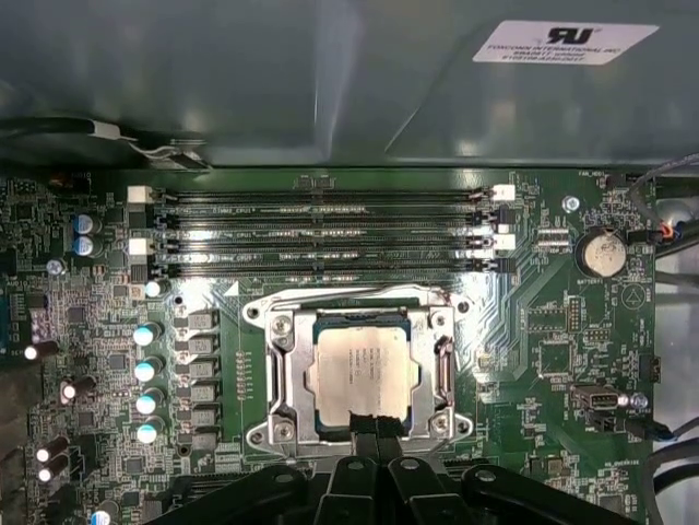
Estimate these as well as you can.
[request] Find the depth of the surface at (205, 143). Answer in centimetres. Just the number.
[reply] 16.9
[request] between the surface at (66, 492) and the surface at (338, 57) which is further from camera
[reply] surface at (66, 492)
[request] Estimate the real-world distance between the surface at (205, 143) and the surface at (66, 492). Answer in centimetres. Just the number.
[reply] 15.9
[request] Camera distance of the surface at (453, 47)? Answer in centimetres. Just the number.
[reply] 8.7
